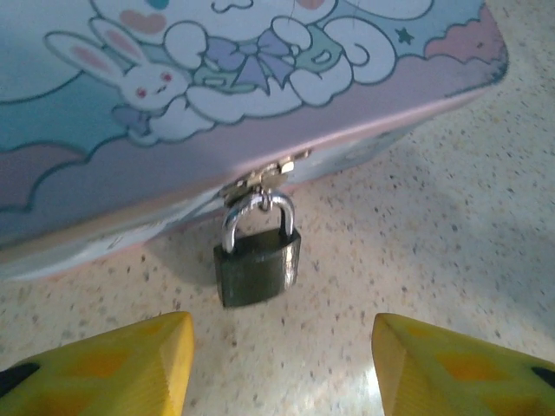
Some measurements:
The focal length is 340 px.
Input: Which border of the frame, right or left, lies furthest from the pastel tin box @ [140, 104]?
Output: right
Input: To keep the part of the pastel tin box @ [140, 104] in the shot while discarding one half, left or right, which half goes?
Output: right
